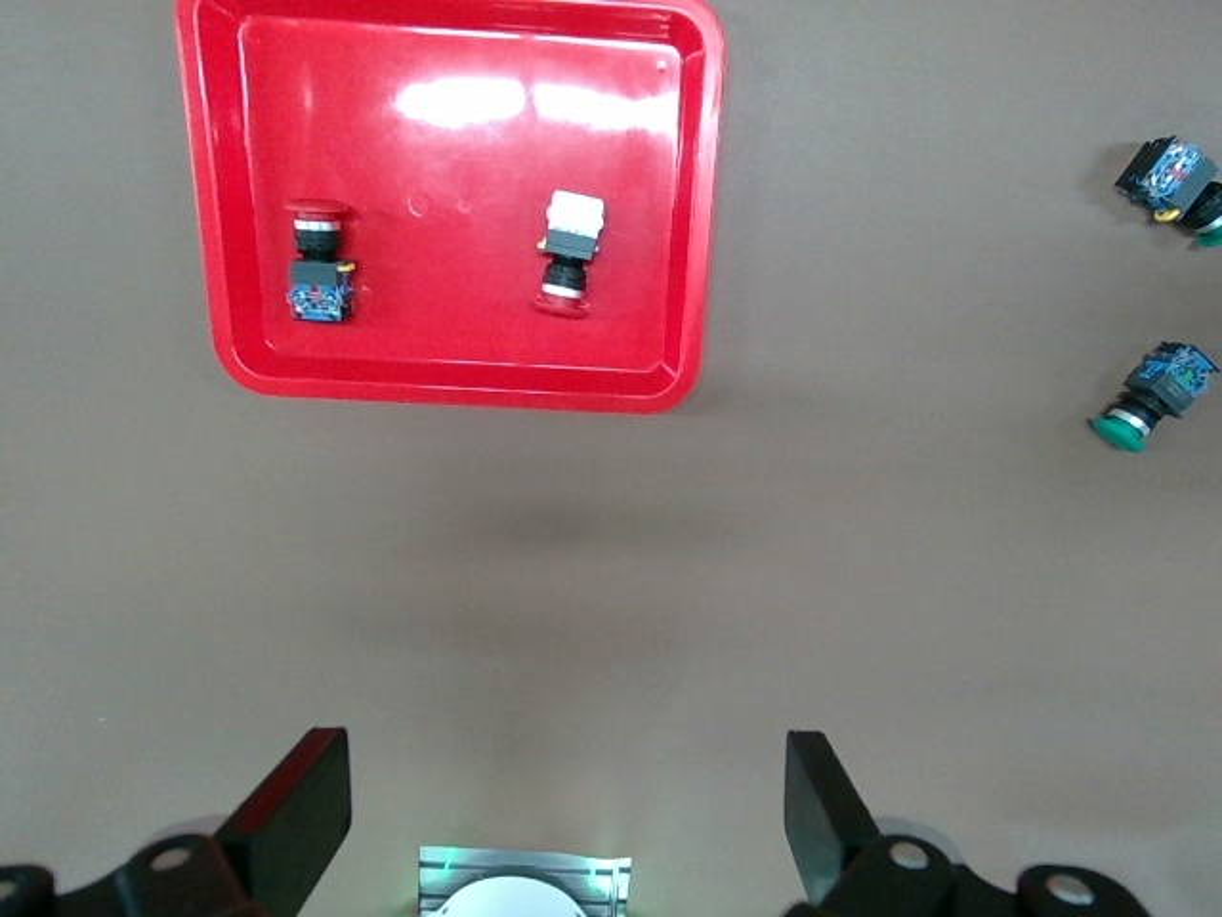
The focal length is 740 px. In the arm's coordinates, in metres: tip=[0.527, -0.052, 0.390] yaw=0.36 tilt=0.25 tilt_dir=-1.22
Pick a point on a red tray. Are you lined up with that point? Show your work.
Red tray: at (440, 115)
Spot straight below the gripper: (601, 370)
Offset right in the picture ≈ -0.102 m
Offset up in the picture ≈ 0.172 m
Picture right, in the arm's axes = (cos(yaw), sin(yaw)) = (cos(0.36), sin(0.36)) = (0.936, 0.352)
Picture up, in the arm's axes = (-sin(yaw), cos(yaw)) = (-0.352, 0.936)
Move = offset right * picture right + offset up * picture up = -0.102 * (0.936, 0.352) + 0.172 * (-0.352, 0.936) = (-0.156, 0.125) m
Goal = tip + move = (0.527, -0.052) + (-0.156, 0.125) = (0.371, 0.073) m
Distance to move = sqrt((-0.156)^2 + 0.125^2) = 0.200 m
Lined up (within 0.02 m)? 0.200 >= 0.02, so no
